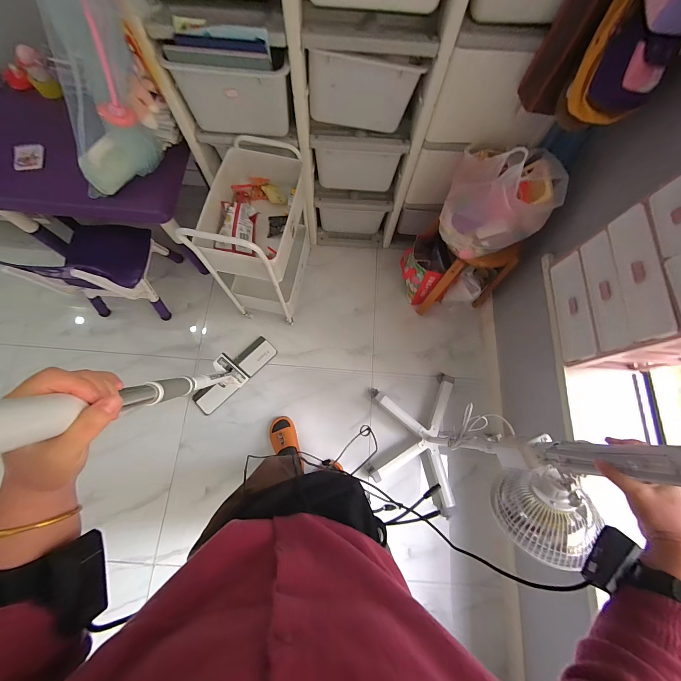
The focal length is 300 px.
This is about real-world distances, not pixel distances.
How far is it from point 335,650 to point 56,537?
23.8cm

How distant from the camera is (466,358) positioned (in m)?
1.39

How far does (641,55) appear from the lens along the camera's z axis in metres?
0.57

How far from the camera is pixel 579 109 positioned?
68.4 cm

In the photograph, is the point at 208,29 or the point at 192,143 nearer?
the point at 208,29

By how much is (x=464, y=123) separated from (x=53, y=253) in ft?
5.96

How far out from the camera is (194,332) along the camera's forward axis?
4.537 ft

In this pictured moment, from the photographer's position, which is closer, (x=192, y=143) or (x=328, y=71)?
(x=328, y=71)

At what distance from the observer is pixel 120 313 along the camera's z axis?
1399 millimetres

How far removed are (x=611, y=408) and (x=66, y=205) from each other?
88.19 inches

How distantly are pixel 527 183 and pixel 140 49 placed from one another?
1.09 metres

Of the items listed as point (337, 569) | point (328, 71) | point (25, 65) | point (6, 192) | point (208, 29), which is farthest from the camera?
point (6, 192)

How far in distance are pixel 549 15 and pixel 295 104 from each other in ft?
2.07

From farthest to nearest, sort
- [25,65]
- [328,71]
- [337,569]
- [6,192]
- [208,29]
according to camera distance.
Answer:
[6,192] → [25,65] → [328,71] → [208,29] → [337,569]

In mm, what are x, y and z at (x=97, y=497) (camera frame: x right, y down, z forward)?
(-1050, 678, 1299)

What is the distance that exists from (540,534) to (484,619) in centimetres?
96.1

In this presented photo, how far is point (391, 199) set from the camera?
4.173 ft

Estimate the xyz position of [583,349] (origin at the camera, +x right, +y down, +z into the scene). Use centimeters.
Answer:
(68.0, 2.6, 83.8)

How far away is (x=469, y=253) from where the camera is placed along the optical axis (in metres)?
1.04

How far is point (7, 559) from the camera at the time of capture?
22.6cm

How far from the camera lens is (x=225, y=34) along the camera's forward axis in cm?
70.6

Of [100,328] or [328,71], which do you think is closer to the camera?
[328,71]

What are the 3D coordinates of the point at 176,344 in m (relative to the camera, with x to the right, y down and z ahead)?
(-0.765, 0.020, 1.403)
